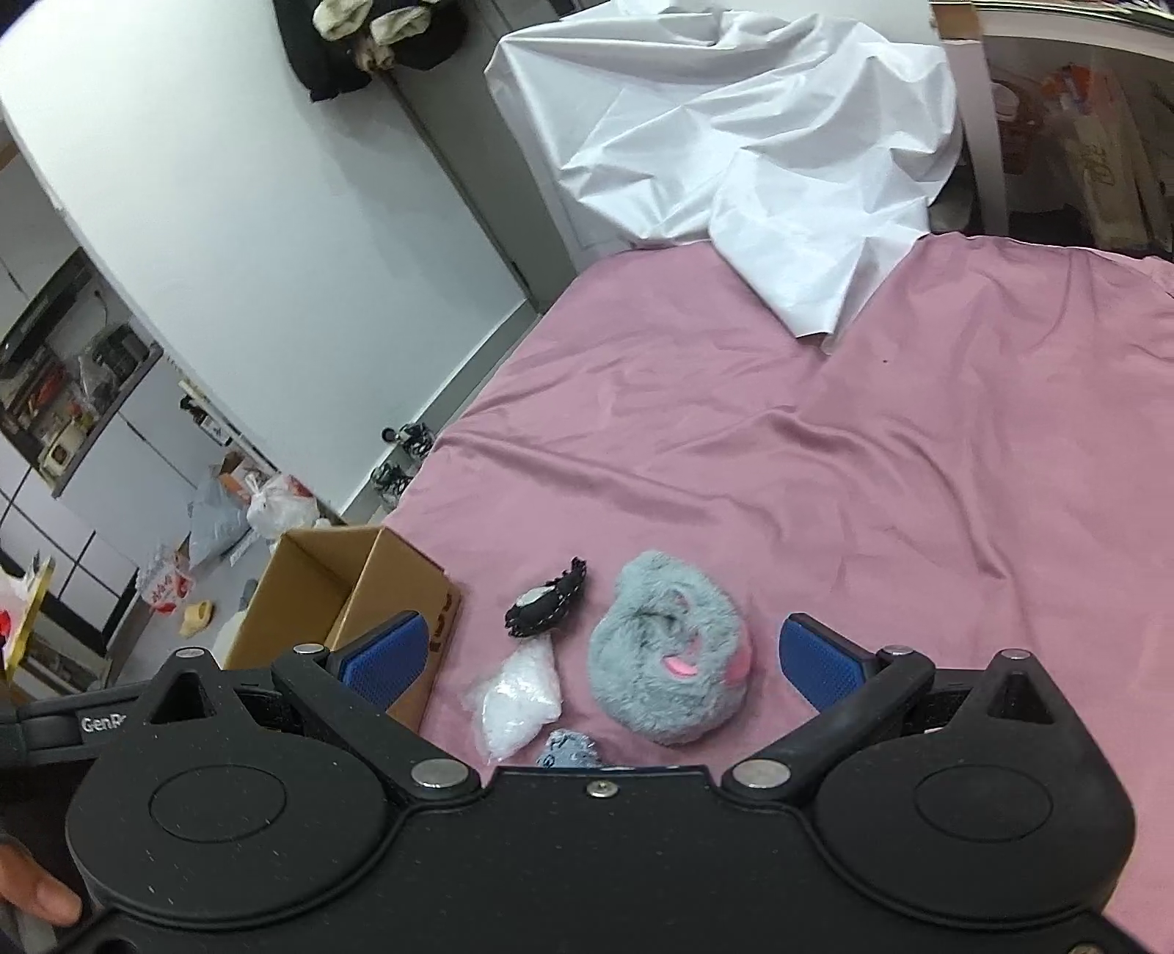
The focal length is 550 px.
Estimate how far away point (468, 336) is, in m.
1.591
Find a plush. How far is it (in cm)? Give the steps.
Position in the image: (672, 654)
Endpoints: (636, 734), (710, 579)
Span in the image = √((710 − 636)² + (734 − 579)²) = 172 px
True span ≈ 7.9 cm
Distance from the camera = focal length × true span / span in the image = 550 × 7.9 / 172 = 25.3 cm
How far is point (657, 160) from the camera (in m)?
0.614
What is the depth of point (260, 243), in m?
1.066
